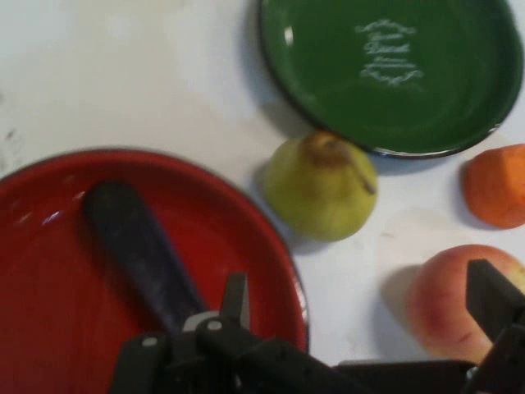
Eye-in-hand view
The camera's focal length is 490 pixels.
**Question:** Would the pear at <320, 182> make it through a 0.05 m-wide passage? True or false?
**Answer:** false

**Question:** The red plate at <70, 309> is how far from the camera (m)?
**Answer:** I'd estimate 0.329 m.

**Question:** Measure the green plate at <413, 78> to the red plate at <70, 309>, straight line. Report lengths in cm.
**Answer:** The distance is about 32.2 cm.

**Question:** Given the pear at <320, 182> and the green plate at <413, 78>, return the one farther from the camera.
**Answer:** The green plate, it's more distant.

